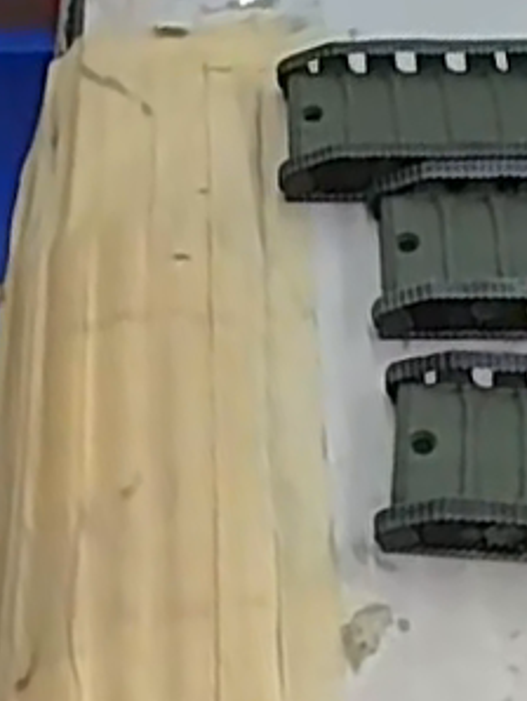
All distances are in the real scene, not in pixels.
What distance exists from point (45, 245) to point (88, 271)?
19 mm

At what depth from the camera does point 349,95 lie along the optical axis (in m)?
0.36

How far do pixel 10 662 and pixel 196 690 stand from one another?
0.122 ft

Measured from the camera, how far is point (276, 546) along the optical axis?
0.968 ft

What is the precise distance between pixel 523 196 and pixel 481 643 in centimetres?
11.5

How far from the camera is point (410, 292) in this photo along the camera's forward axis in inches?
12.58

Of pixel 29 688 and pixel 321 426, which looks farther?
pixel 321 426

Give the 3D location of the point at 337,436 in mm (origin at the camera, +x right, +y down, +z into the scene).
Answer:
(17, 19, 313)

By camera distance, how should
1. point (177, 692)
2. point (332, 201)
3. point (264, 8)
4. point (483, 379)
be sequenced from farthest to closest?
point (264, 8) → point (332, 201) → point (483, 379) → point (177, 692)

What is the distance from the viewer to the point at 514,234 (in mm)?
333

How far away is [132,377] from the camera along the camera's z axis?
315 mm

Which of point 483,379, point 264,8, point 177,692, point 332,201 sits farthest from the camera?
point 264,8

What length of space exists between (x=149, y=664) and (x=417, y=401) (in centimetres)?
8.1

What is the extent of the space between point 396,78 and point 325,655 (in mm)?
160

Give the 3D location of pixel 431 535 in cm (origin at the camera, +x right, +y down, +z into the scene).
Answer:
(3.5, 3.8, 28.9)

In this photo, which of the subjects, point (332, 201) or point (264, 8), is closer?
point (332, 201)

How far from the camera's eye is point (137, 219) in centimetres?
34.6

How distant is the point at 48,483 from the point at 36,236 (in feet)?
0.25

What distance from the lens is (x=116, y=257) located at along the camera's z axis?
337 millimetres

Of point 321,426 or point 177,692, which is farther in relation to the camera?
point 321,426

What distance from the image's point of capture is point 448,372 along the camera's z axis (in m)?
0.31

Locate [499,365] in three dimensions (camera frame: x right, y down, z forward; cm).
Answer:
(5.3, 0.3, 30.7)

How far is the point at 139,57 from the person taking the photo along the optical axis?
389mm
